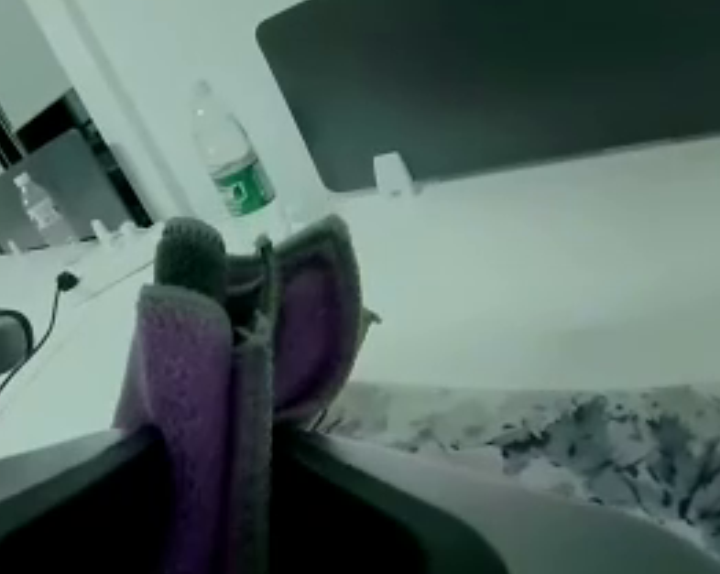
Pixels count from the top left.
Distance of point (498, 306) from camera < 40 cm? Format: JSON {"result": true}
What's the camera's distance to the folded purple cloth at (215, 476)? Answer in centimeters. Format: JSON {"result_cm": 9.7}
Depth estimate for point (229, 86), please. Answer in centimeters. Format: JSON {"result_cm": 58.3}
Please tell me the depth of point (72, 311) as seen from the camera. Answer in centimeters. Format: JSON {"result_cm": 55.9}
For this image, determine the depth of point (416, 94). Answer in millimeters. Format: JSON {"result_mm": 426}
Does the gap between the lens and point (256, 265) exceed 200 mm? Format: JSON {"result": false}
